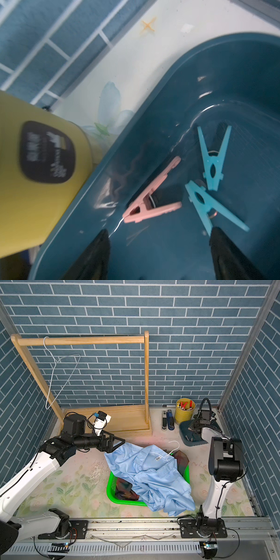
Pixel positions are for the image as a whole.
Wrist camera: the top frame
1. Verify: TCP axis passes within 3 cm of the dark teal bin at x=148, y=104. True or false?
false
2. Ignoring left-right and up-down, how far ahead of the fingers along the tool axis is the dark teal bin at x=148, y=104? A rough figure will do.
2 in
